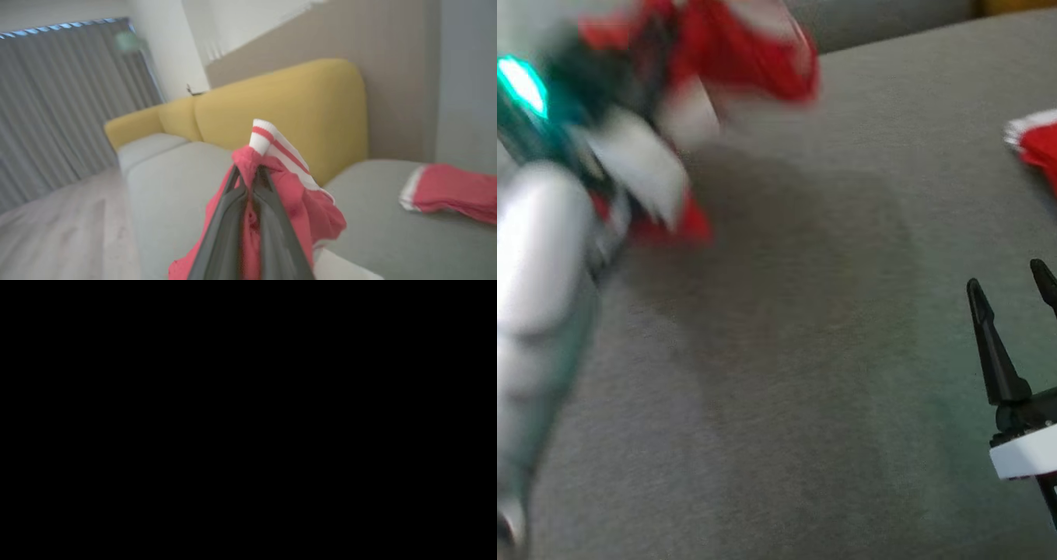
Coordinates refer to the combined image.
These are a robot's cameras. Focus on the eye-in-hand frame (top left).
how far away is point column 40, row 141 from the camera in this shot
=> 242.8 centimetres.
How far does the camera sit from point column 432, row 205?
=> 31.1 centimetres.
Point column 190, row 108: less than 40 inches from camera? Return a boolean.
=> False
